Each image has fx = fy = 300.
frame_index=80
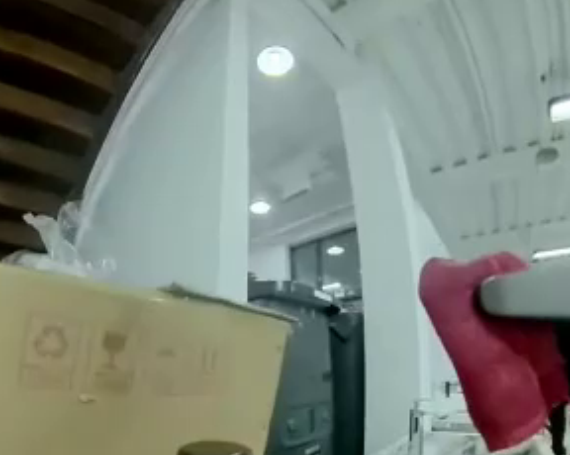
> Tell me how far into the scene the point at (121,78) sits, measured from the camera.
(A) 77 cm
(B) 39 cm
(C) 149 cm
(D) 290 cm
C
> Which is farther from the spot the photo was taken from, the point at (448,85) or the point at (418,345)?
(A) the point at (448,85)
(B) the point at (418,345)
A
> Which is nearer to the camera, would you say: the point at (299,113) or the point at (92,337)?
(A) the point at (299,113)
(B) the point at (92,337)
B
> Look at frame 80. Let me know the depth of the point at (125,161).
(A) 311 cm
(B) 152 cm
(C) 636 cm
B
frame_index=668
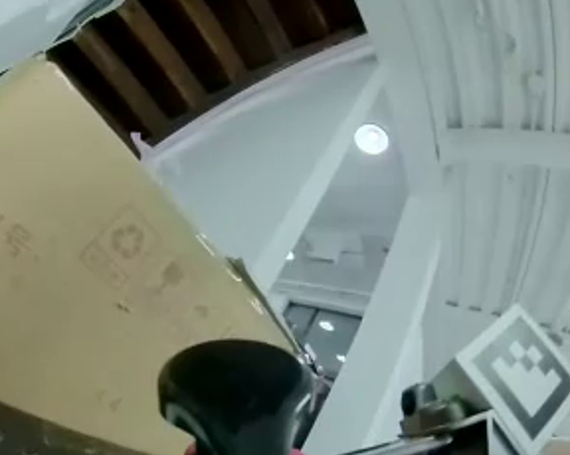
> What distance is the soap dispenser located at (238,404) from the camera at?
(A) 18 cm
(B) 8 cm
B
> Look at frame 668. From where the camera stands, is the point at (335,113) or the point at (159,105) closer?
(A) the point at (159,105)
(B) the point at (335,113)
B
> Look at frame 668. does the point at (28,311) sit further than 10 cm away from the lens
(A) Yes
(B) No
A
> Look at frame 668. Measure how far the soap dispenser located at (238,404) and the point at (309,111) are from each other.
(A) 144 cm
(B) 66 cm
A
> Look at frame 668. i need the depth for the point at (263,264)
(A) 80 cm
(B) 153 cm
A
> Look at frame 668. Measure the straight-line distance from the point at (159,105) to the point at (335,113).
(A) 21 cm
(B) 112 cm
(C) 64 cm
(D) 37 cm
B
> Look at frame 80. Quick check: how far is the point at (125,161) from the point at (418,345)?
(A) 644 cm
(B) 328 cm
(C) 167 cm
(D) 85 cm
C
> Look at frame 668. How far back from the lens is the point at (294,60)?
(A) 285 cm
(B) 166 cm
B
